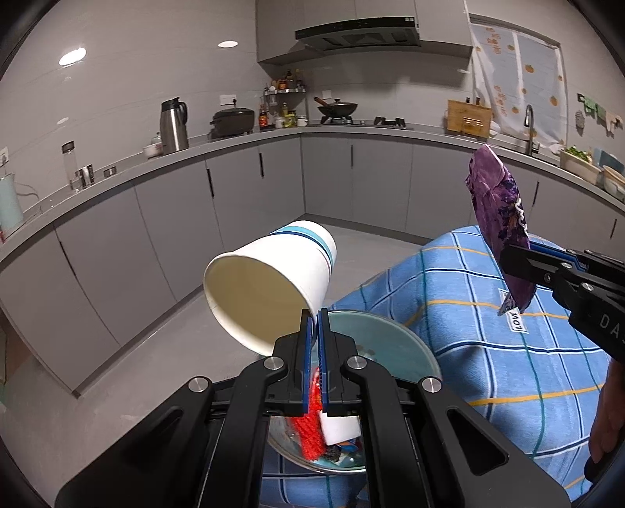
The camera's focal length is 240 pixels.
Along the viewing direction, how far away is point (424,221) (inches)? around 57.9 in
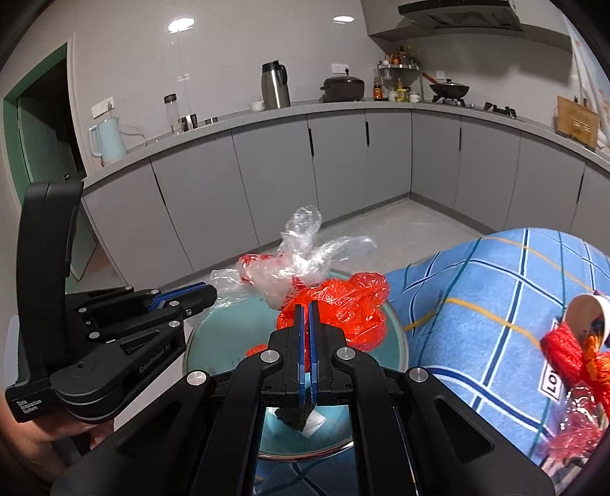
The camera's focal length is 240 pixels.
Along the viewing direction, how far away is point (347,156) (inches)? around 49.8 in
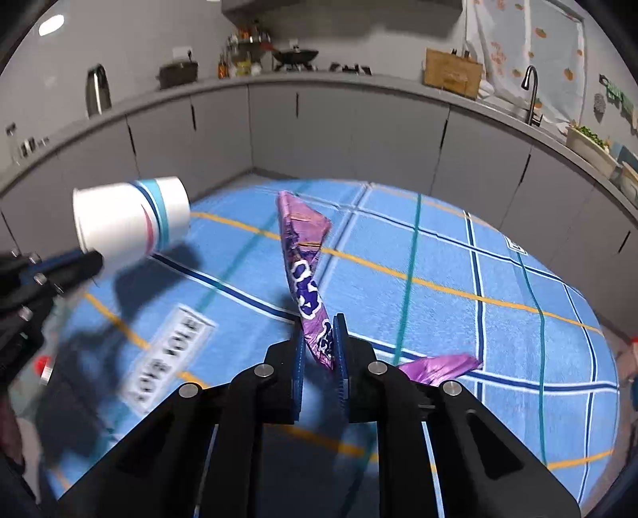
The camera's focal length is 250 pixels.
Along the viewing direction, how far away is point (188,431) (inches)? around 1.9 in
